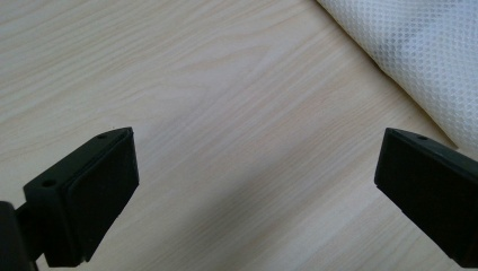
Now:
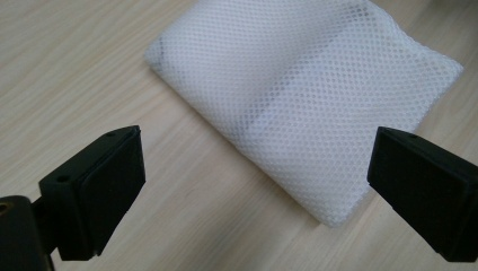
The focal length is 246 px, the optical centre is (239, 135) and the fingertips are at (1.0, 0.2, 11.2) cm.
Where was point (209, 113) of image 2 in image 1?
[354, 27]
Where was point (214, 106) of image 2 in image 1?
[362, 21]
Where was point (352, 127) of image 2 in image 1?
out of view
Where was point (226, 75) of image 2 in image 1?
out of view
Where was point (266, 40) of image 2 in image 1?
out of view
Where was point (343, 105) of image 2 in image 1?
out of view
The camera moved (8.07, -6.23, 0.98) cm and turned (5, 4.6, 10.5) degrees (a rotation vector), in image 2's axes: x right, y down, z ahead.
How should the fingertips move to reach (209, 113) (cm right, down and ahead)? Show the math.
Match in image 1: (354, 27)
Lens distortion: small
With the camera's turn undone = (354, 27) rotated by (-5, -4.6, -10.5) degrees = (309, 38)
Shift in x = 309 - 209 = 100 px
Pixels from centre = 309 - 239 = 70 px
Depth = (focal length * move right - pixels from centre * move ahead) / shift = (246 * 8.07 - 70 * 0.98) / 100 = (1985.22 - 68.6) / 100 = 1916.62 / 100 = 19.2 cm
Right of the camera = (x - centre x) * depth / focal length = (209 - 239) * 19.2 / 246 = -2.3 cm
Down from the camera = (y - centre y) * depth / focal length = (113 - 135) * 19.2 / 246 = -1.7 cm
Offset = (right, down, depth) - fingertips = (-2.3, -1.7, 19.2) - (1.0, 0.2, 11.2) = (-3.3, -1.9, 8.0) cm
Is that point where the fingertips would close? no
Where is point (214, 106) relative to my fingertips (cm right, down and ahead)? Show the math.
Match in image 1: (362, 21)
Lens distortion: small
With the camera's turn undone = (362, 21) rotated by (-5, -4.6, -10.5) degrees = (315, 32)
Shift in x = 315 - 214 = 101 px
Pixels from centre = 315 - 239 = 76 px
Depth = (focal length * move right - pixels from centre * move ahead) / shift = (246 * 8.07 - 76 * 0.98) / 101 = (1985.22 - 74.48) / 101 = 1910.74 / 101 = 18.9 cm
Right of the camera = (x - centre x) * depth / focal length = (214 - 239) * 18.9 / 246 = -1.9 cm
Down from the camera = (y - centre y) * depth / focal length = (106 - 135) * 18.9 / 246 = -2.2 cm
Offset = (right, down, depth) - fingertips = (-1.9, -2.2, 18.9) - (1.0, 0.2, 11.2) = (-2.9, -2.4, 7.7) cm
Is that point where the fingertips would close? no
